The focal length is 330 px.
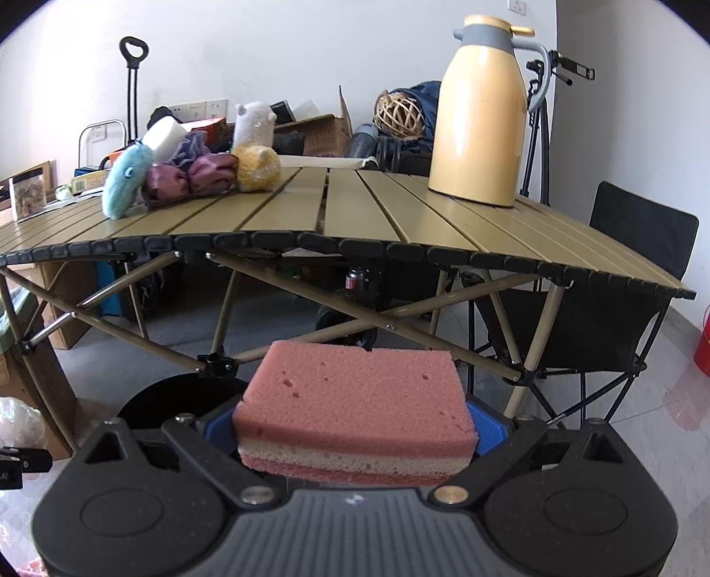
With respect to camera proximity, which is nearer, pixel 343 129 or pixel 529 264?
pixel 529 264

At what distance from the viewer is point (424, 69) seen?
1011mm

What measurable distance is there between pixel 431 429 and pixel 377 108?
4.059 feet

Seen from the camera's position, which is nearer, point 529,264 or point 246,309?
point 529,264

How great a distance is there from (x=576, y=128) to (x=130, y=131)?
2372mm

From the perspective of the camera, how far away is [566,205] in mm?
1724

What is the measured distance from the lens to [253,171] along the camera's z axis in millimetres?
339

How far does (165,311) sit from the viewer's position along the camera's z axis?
105.6 centimetres

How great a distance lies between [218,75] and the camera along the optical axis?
952 mm

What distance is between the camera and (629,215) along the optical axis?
20.18 inches

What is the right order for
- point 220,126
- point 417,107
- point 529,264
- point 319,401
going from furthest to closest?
1. point 417,107
2. point 220,126
3. point 529,264
4. point 319,401

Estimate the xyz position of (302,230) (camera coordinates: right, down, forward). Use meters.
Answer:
(-0.037, -0.062, 0.219)

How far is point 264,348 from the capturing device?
0.375 metres

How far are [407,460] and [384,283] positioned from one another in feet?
2.571

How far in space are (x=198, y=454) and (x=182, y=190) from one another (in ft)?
1.086

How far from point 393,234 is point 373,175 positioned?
0.451 meters

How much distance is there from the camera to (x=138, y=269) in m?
0.309

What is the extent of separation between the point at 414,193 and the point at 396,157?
0.307 meters

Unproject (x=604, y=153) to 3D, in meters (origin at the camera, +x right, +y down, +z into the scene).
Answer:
(1.665, -1.122, 1.533)

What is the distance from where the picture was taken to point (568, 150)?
1.557m

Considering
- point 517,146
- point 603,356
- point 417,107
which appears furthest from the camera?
point 417,107

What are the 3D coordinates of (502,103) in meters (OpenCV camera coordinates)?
(0.205, -0.306, 0.357)

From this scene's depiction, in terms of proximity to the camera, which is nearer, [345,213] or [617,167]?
[345,213]
